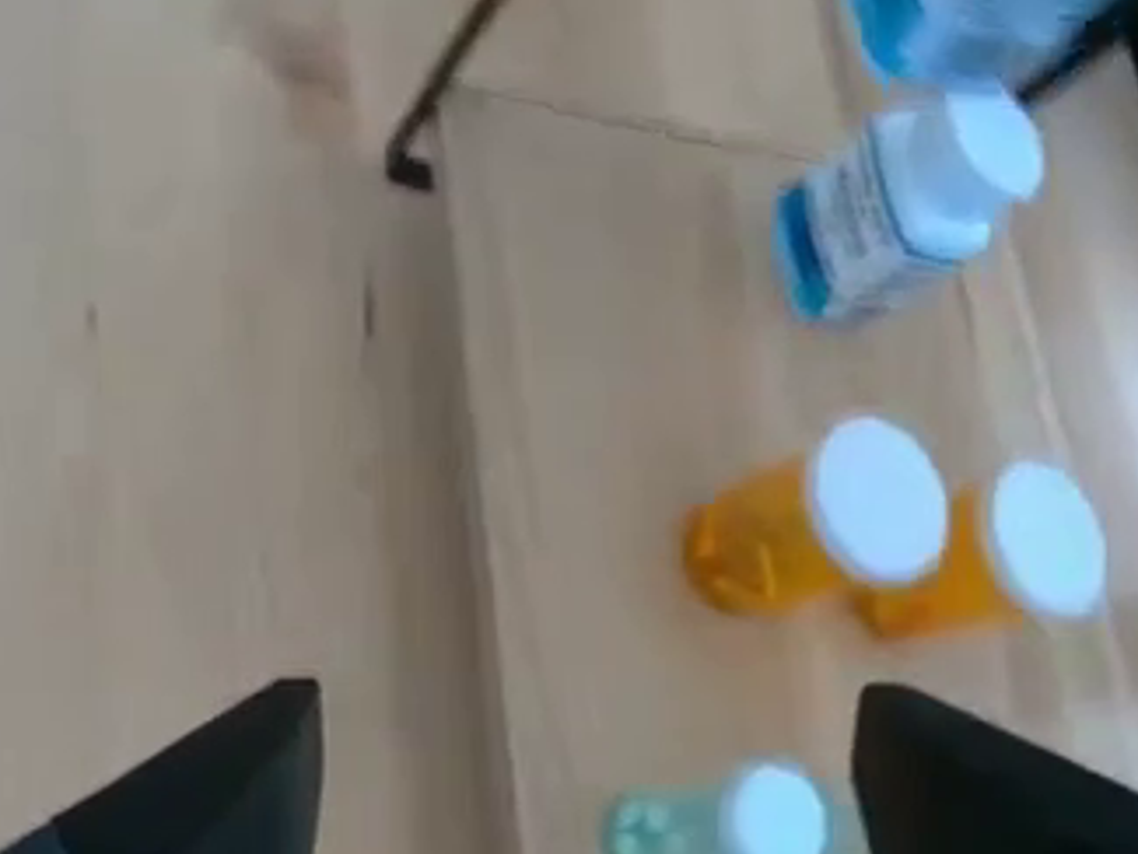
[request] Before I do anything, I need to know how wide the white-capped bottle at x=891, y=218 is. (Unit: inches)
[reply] My estimate is 2.0in.
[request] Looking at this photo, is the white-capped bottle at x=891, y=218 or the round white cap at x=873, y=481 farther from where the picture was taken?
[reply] The white-capped bottle is the farther one.
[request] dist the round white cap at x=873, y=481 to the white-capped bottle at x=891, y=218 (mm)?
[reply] Roughly 103mm in a straight line.
